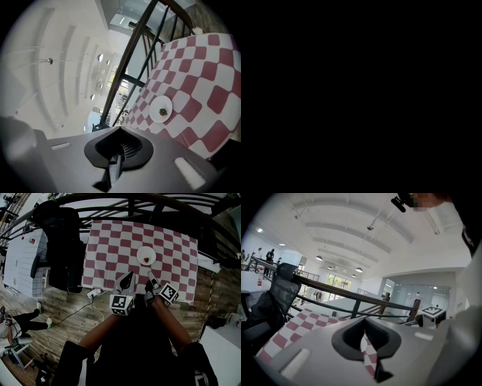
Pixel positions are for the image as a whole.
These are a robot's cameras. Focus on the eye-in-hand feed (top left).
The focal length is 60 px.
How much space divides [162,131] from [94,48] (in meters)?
5.26

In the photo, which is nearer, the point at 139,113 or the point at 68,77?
the point at 139,113

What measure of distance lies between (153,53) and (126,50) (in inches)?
75.72

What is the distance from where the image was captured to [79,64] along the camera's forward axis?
2.94 m

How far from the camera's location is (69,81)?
2771mm

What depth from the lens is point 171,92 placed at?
24.2 cm

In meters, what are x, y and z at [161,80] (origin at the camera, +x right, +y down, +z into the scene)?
(0.274, -0.112, 0.325)

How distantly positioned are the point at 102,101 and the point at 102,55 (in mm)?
4580

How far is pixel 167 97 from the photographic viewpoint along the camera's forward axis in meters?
0.26

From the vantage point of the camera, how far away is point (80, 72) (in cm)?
335.9

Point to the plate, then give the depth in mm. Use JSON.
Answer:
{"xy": [161, 109], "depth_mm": 251}

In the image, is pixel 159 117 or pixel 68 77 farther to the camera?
pixel 68 77

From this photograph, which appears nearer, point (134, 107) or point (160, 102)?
point (160, 102)

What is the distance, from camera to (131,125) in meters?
0.51

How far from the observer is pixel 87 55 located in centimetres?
310.7

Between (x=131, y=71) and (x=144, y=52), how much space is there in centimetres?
82.7

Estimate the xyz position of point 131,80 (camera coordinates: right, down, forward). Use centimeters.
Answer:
(11.4, -17.2, 57.9)

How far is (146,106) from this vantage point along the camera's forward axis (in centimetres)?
40.4
